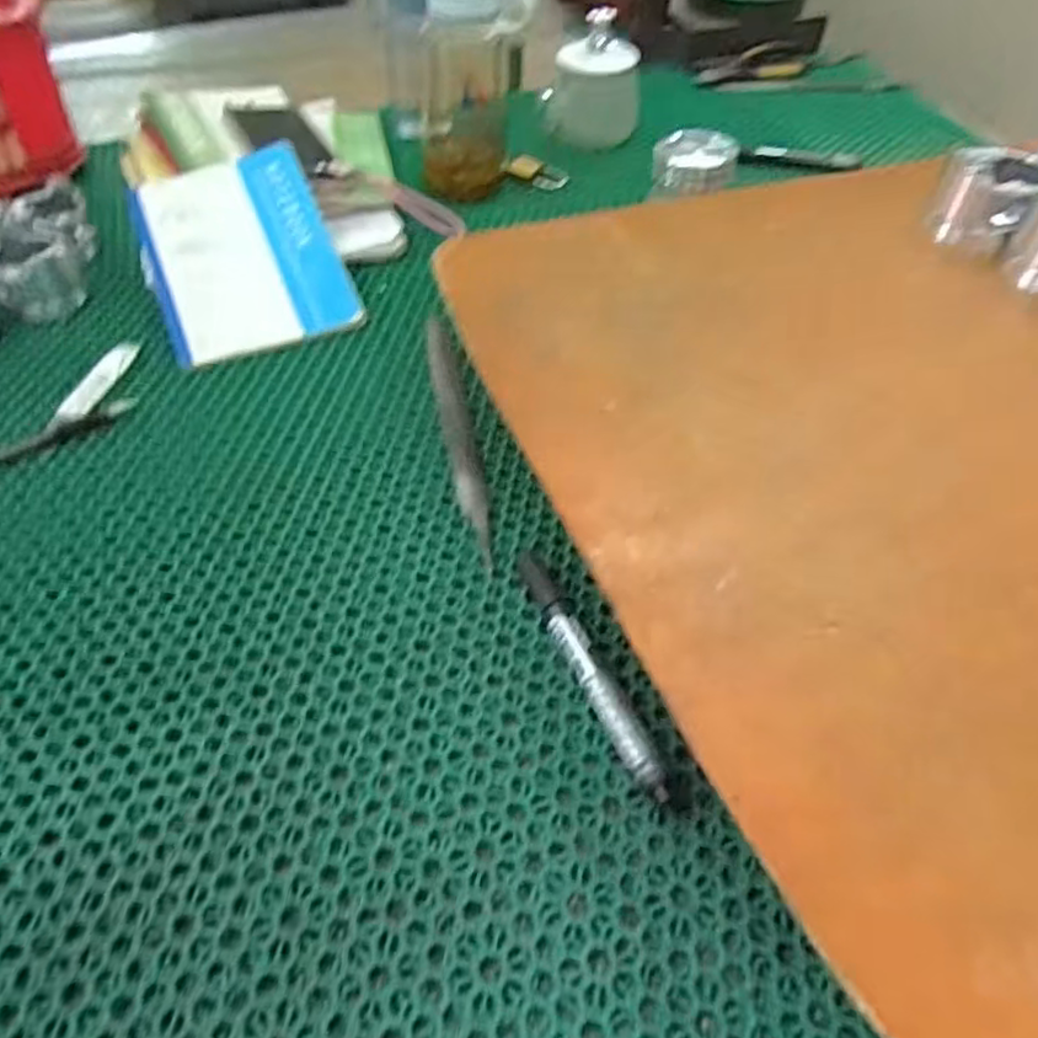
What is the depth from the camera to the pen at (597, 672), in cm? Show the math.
Edges: (527, 552), (668, 805)
Real span across the line of sight ≈ 14.2 cm
Apparent span = √((668 - 527)² + (805 - 552)²) = 290 px
Focal length ≈ 780 px
Distance = focal length × real span / apparent span = 780 × 14.2 / 290 = 38.2 cm
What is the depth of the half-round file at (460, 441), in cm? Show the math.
Edges: (434, 314), (486, 567)
Real span across the line of sight ≈ 17.1 cm
Apparent span = √((486 - 434)² + (567 - 314)²) = 258 px
Distance = focal length × real span / apparent span = 780 × 17.1 / 258 = 51.7 cm
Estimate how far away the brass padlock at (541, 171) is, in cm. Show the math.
Edges: (508, 162), (567, 185)
Real span across the line of sight ≈ 6.4 cm
Apparent span = √((567 - 508)² + (185 - 162)²) = 63 px
Distance = focal length × real span / apparent span = 780 × 6.4 / 63 = 79.2 cm
